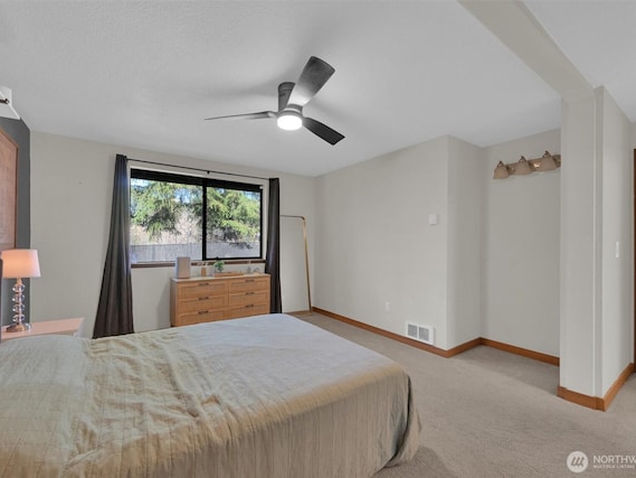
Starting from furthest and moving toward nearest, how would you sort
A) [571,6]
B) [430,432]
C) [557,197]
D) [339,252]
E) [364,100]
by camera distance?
1. [339,252]
2. [557,197]
3. [364,100]
4. [430,432]
5. [571,6]

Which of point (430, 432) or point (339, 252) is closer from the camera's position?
point (430, 432)

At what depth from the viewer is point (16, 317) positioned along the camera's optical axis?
2.24m

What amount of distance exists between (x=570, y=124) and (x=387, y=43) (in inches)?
65.4

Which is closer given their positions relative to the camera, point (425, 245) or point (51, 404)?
point (51, 404)

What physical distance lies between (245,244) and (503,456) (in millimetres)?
3854

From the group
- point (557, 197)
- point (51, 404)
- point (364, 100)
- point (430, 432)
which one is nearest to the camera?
point (51, 404)

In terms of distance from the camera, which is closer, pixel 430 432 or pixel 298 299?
pixel 430 432

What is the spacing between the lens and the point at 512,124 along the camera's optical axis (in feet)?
9.50

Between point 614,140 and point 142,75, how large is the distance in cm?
363

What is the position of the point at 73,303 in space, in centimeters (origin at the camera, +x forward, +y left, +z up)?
(324, 278, -74)

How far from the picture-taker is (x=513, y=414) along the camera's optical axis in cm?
212

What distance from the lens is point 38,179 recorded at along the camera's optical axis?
308cm

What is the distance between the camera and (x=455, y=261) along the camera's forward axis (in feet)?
10.7

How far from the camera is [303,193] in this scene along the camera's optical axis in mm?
5085

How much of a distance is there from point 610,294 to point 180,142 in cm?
435

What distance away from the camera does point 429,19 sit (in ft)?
4.96

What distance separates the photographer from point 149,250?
3.79 m

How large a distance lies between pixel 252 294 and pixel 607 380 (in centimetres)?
364

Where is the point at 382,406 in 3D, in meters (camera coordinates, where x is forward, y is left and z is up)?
(1.46, -0.32, -0.84)

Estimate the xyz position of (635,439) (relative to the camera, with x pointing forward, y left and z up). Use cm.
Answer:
(186, -198, -125)

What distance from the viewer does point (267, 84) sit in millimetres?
2115

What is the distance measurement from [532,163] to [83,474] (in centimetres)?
401
